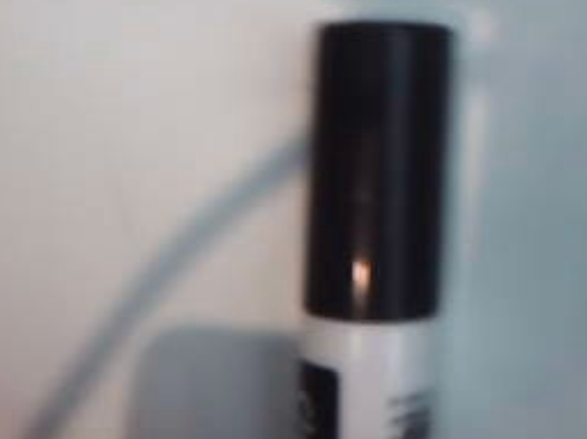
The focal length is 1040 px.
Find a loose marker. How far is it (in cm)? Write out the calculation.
Position in the image: (374, 253)
Edges: (299, 342), (432, 346)
Size in pixels = sqrt((432 - 299)^2 + (346 - 342)^2) = 133 px
Physical size ≈ 1.4 cm
Depth = focal length * physical size / size in pixels = 1040 * 1.4 / 133 = 10.9 cm
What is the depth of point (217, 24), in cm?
13.0
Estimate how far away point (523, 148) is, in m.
0.119
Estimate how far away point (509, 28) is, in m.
0.119
